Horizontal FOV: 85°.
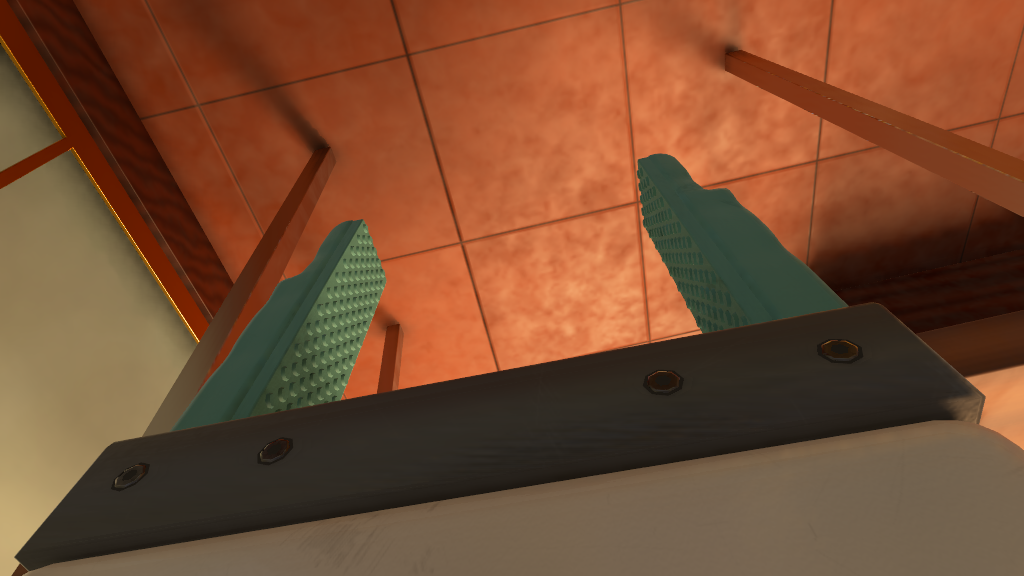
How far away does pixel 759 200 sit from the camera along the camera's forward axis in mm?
1143

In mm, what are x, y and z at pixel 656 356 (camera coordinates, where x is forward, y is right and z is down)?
(73, 19, 9)

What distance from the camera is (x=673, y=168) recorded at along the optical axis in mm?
159

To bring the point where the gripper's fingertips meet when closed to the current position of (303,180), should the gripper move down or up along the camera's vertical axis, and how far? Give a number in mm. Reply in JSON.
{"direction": "up", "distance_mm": 145}

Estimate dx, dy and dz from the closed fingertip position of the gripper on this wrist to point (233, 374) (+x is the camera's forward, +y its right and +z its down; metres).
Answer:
(-0.071, -0.054, 0.039)

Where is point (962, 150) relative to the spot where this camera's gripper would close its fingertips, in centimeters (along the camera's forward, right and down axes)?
(35.3, 43.2, -11.0)

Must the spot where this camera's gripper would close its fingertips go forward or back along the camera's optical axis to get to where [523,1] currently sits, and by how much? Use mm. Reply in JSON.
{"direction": "forward", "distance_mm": 723}

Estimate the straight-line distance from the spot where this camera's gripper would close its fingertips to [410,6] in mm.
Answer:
844

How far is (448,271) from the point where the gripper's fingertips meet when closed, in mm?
983

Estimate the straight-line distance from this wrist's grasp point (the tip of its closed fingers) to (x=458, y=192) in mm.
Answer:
905

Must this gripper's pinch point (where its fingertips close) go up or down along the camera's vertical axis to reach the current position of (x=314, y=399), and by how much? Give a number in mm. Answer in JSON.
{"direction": "down", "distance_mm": 46}

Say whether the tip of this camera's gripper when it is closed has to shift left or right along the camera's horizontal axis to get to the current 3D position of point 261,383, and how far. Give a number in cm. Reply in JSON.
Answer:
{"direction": "left", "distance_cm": 4.7}

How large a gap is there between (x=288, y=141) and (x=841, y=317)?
3.436 ft

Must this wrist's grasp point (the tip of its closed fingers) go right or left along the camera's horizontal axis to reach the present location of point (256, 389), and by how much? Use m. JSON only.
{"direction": "left", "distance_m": 0.047}

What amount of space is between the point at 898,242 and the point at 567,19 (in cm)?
88.3

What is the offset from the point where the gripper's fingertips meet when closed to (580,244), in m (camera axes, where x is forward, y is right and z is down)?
(0.972, 0.143, -0.068)

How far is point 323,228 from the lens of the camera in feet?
3.548

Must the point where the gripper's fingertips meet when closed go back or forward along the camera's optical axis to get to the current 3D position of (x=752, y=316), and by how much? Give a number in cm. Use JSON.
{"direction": "back", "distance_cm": 9.1}

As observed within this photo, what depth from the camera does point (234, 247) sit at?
42.68 inches

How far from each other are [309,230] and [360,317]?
3.242 feet
